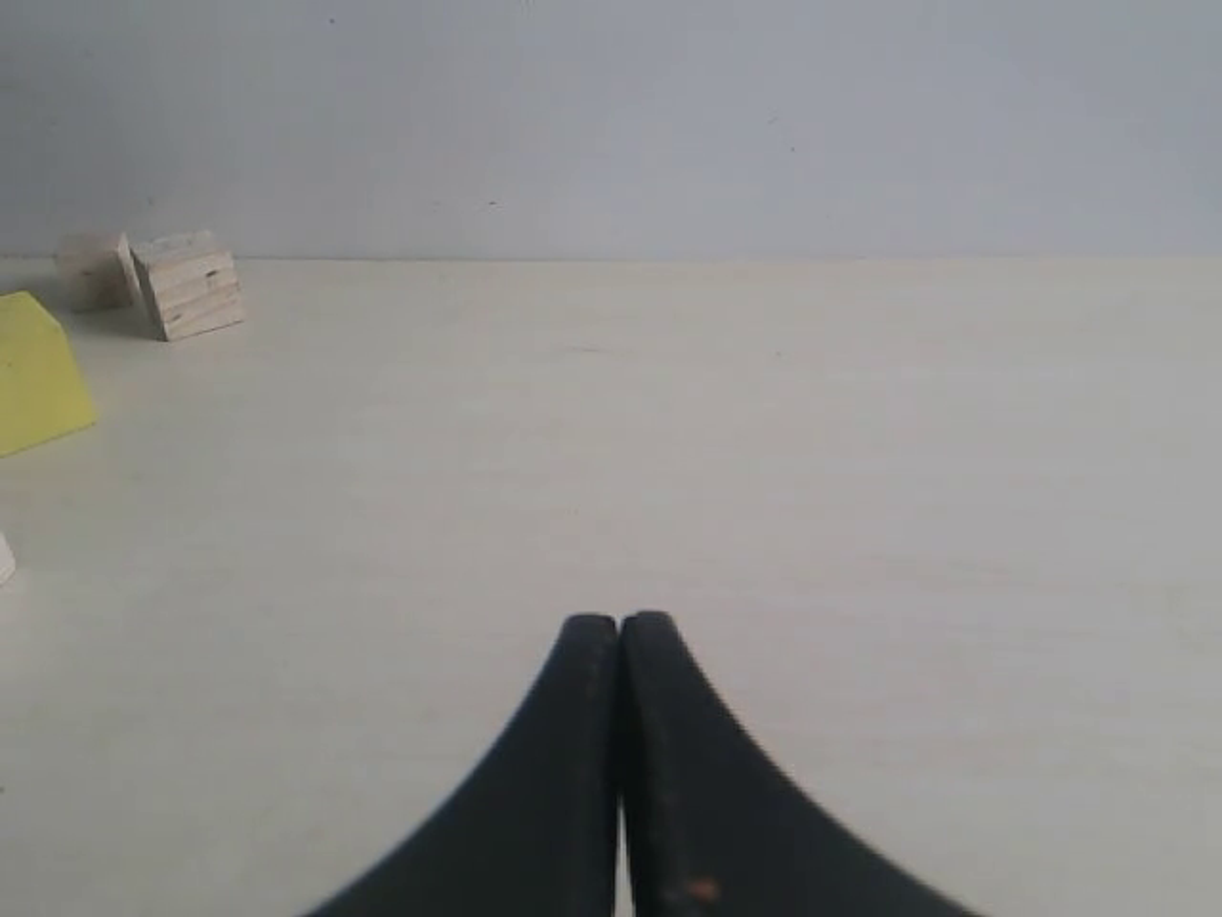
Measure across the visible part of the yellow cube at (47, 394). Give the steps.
Physical size ≈ 6.7 cm
Endpoints: (47, 312), (47, 440)
Size in the image = 440 - 312 = 128 px
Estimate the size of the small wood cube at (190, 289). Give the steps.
Physical size ≈ 6.1 cm
Endpoints: (177, 236), (201, 330)
Size in the image = √((201 - 177)² + (330 - 236)²) = 97 px
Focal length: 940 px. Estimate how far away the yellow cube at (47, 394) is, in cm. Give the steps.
Distance from the camera = focal length · physical size / size in the image = 940 · 6.7 / 128 = 49.2 cm
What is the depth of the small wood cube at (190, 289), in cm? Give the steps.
Distance from the camera = focal length · physical size / size in the image = 940 · 6.1 / 97 = 59.1 cm
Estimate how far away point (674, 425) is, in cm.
49.8
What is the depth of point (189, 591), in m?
0.40
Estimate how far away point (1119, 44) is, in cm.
59.3
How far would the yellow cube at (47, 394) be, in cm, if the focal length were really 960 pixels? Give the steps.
Distance from the camera = focal length · physical size / size in the image = 960 · 6.7 / 128 = 50.2 cm
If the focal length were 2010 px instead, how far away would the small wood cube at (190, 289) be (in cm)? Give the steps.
Distance from the camera = focal length · physical size / size in the image = 2010 · 6.1 / 97 = 126.4 cm
